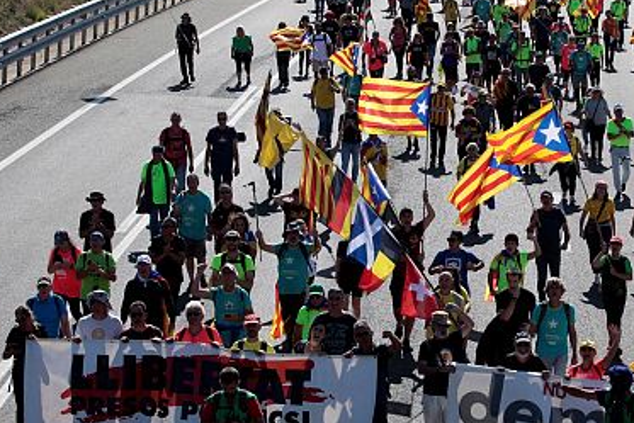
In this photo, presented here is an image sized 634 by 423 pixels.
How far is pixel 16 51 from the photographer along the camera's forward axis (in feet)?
113

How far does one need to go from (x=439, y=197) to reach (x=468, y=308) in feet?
24.5

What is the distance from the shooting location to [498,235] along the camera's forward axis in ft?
74.9

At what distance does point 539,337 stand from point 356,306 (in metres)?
3.07

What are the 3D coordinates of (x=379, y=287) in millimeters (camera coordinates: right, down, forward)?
(687, 836, 19536)

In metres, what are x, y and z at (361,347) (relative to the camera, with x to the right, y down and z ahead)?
(0.36, 1.10, 14.41)

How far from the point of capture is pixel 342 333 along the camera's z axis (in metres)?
14.8

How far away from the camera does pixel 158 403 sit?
14590 mm

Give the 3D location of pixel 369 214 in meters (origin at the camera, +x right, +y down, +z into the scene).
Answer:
(0.51, 0.03, 17.36)

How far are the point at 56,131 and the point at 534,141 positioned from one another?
10.6 m

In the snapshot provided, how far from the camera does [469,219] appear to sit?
2291cm

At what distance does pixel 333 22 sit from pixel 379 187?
16020 mm

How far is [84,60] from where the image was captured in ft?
124

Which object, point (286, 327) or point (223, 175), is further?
point (223, 175)

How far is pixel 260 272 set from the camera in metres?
20.7

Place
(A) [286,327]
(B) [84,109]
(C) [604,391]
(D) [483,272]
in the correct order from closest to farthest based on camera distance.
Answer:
1. (C) [604,391]
2. (A) [286,327]
3. (D) [483,272]
4. (B) [84,109]

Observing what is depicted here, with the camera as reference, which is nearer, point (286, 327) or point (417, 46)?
point (286, 327)

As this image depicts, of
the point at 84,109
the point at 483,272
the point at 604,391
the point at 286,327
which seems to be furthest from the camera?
the point at 84,109

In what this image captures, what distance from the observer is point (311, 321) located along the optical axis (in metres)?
15.1

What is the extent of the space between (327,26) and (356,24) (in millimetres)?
1654

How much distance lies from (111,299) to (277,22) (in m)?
26.4

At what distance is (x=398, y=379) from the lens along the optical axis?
54.5 ft
